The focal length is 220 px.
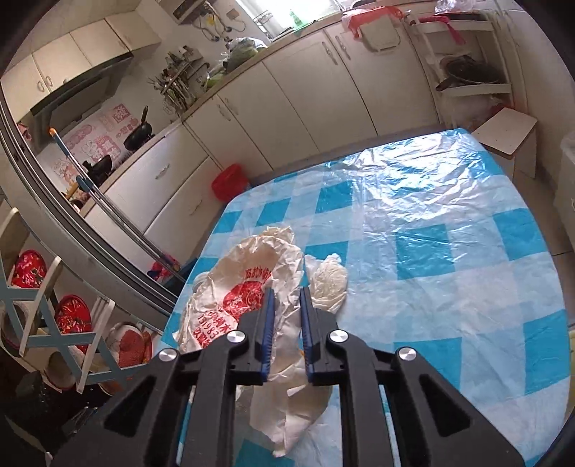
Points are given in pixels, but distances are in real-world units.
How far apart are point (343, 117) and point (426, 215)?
1.054 metres

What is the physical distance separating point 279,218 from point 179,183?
119.1 cm

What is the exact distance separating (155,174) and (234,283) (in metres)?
1.299

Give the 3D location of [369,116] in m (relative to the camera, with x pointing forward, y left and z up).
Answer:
(0.973, -0.428, 0.654)

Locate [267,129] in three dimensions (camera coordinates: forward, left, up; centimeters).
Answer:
(122.0, 12.4, 67.7)

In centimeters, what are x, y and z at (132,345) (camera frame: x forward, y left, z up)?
(42.4, 40.3, -27.0)

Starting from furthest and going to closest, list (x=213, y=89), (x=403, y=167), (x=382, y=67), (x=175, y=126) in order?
(x=175, y=126) > (x=213, y=89) > (x=382, y=67) > (x=403, y=167)

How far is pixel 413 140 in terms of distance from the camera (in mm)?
287

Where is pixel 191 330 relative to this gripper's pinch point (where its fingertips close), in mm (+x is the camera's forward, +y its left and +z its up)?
(17, 73, -31)

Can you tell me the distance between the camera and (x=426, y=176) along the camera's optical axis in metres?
0.232

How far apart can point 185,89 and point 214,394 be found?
6.759 ft

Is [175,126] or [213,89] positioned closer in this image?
[213,89]

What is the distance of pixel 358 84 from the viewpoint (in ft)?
2.774

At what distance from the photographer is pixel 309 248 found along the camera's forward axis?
0.268 metres

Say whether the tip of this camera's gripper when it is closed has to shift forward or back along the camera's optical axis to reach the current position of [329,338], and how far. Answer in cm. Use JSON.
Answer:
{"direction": "back", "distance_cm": 5.4}

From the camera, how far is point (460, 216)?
0.173 metres

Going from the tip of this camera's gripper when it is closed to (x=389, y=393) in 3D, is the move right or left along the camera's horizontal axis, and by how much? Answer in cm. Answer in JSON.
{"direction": "right", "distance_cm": 3.6}

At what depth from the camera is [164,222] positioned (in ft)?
3.809

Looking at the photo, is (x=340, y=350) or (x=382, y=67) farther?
(x=382, y=67)

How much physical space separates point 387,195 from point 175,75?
79.23 inches

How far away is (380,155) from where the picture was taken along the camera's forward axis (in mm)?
309

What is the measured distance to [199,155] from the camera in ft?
4.607

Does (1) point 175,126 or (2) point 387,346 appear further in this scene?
(1) point 175,126

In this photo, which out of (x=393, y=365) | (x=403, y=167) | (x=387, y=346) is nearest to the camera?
(x=393, y=365)

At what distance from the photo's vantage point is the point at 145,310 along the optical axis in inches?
21.38

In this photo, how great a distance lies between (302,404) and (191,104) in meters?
2.060

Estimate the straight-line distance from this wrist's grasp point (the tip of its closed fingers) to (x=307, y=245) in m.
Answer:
0.150
